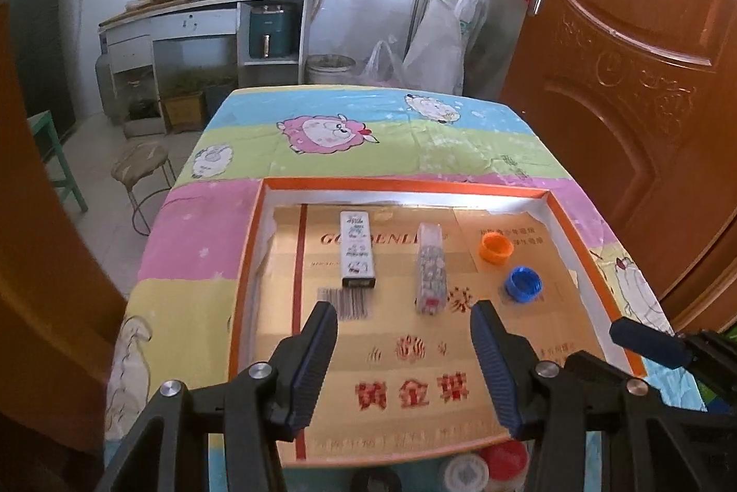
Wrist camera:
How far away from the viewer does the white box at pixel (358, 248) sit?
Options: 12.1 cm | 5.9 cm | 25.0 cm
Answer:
25.0 cm
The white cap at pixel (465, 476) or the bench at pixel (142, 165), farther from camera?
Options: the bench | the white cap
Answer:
the bench
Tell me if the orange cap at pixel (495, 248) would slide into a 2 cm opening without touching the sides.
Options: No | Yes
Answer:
No
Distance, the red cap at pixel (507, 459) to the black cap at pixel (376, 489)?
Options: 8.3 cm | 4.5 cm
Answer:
8.3 cm
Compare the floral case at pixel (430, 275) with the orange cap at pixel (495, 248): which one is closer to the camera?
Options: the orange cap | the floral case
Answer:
the floral case
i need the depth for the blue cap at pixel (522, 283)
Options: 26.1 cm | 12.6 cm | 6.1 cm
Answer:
26.1 cm
